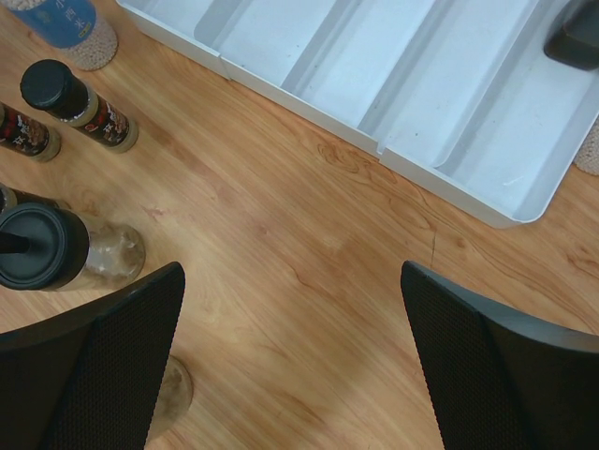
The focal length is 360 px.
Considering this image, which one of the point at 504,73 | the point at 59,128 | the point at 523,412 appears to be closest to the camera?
the point at 523,412

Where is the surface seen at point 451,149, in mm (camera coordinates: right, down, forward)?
(145, -68, 335)

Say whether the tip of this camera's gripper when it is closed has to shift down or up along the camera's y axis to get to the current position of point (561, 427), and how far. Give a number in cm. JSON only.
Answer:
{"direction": "down", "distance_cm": 1.6}

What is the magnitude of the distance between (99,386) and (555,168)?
0.361 metres

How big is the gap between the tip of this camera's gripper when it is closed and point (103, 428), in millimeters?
83

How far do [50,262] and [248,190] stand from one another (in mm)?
174

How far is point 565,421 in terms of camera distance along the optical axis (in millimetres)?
63

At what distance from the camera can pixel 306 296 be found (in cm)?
33.5

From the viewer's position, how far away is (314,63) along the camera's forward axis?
1.189 ft

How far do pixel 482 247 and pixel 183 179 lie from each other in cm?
29.1

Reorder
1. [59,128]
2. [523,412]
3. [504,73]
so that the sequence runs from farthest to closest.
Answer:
1. [59,128]
2. [504,73]
3. [523,412]

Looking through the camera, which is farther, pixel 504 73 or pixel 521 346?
pixel 504 73

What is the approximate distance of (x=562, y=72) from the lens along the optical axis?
342 mm

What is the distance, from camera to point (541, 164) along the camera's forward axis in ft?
1.087

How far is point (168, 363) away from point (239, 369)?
0.206ft

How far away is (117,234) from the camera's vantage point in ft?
1.075

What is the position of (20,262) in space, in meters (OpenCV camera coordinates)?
(-0.190, 0.027, 0.247)

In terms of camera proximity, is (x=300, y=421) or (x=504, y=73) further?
(x=504, y=73)

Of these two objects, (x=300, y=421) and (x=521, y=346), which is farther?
(x=300, y=421)

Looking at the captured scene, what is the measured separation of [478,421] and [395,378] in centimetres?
24.8

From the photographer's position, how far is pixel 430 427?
0.309m

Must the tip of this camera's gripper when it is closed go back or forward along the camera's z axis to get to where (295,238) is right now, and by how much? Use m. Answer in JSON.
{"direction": "forward", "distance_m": 0.195}

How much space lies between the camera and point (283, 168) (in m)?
0.355

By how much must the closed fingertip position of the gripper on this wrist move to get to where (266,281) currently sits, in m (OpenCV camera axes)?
(-0.026, 0.034, 0.191)

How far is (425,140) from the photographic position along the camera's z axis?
0.342m

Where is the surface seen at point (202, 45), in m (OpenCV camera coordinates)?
(-0.086, -0.165, 0.334)

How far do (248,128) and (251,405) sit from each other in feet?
0.857
